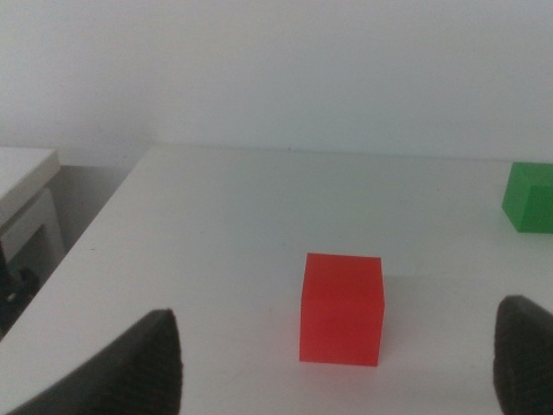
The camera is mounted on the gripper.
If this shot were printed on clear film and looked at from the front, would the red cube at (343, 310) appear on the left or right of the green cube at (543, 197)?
left

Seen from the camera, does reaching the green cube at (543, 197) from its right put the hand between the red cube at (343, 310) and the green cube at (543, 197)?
no

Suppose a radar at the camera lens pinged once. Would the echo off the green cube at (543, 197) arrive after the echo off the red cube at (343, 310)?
yes

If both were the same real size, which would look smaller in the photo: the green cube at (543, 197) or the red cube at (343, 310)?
the green cube

